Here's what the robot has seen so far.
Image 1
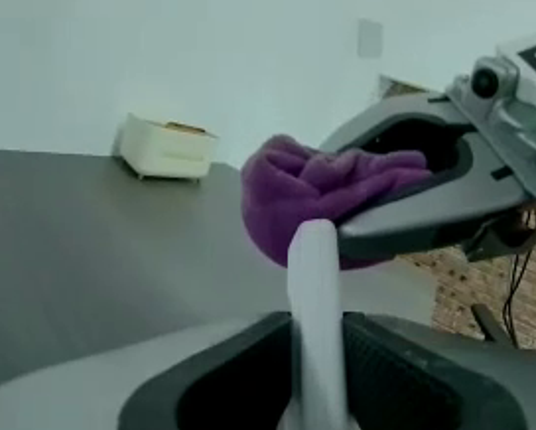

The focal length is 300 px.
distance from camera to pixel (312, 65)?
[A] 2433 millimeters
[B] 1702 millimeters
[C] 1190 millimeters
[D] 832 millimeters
C
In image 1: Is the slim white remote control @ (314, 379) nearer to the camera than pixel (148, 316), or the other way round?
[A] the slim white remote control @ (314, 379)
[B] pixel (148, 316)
A
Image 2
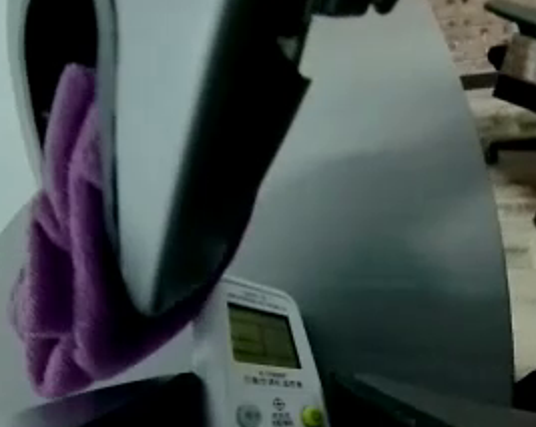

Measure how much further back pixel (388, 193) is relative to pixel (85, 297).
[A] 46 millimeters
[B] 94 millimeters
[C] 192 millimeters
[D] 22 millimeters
B
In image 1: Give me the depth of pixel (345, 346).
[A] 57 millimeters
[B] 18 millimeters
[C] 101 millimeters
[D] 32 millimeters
C
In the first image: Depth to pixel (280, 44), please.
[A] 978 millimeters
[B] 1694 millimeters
A
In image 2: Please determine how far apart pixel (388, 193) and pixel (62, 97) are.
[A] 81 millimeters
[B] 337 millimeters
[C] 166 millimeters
C
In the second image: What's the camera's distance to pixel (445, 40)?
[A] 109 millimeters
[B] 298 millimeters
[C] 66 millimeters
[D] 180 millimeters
B
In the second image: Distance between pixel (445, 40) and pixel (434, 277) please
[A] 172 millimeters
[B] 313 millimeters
B
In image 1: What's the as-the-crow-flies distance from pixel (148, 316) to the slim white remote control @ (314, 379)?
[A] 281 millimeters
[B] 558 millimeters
A
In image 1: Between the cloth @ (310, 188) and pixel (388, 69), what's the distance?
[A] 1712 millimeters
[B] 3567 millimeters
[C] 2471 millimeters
A
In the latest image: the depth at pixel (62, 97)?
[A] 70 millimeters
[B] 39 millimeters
A
